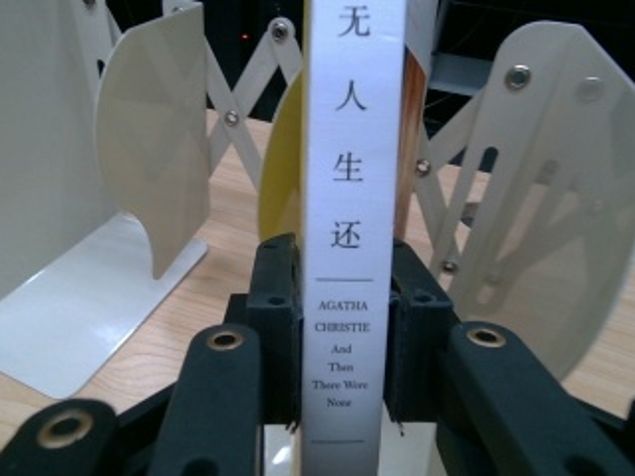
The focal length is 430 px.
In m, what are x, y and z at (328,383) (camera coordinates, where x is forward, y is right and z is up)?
(0.076, 0.002, -0.026)

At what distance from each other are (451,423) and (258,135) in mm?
403

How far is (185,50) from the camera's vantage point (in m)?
0.221

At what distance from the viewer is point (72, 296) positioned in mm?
253

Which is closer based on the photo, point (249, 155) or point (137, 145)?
point (137, 145)

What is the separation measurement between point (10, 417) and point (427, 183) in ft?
0.766

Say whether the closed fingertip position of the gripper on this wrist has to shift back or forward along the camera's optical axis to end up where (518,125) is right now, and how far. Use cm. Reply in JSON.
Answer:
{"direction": "forward", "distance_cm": 8.0}

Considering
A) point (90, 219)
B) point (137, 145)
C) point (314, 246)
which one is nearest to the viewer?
point (314, 246)

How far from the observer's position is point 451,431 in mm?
70

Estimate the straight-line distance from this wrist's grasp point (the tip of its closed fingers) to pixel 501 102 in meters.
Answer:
0.127

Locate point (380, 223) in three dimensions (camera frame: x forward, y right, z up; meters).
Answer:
(0.071, 0.010, 0.002)

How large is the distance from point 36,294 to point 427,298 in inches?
10.16

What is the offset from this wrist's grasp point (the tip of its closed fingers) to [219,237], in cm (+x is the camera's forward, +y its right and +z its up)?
(20.1, -7.5, 0.7)

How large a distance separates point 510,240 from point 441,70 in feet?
5.949

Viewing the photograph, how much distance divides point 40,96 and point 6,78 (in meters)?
0.021

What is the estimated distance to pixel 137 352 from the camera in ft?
0.754

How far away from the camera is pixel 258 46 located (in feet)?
0.739

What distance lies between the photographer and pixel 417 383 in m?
0.078

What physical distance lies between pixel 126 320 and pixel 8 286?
0.247 feet

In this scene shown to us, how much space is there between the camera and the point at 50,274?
0.870 feet

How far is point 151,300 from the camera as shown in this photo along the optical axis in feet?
0.848

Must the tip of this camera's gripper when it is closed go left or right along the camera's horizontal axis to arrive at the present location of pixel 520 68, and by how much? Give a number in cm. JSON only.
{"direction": "right", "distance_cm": 8.0}

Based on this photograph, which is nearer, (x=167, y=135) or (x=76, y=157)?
(x=167, y=135)

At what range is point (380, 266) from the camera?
7.3 cm

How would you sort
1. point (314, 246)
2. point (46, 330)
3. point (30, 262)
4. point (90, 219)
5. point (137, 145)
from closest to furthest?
point (314, 246) → point (137, 145) → point (46, 330) → point (30, 262) → point (90, 219)

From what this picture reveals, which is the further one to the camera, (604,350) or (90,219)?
(90,219)

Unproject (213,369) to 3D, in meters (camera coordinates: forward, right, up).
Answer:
(0.061, -0.015, -0.019)
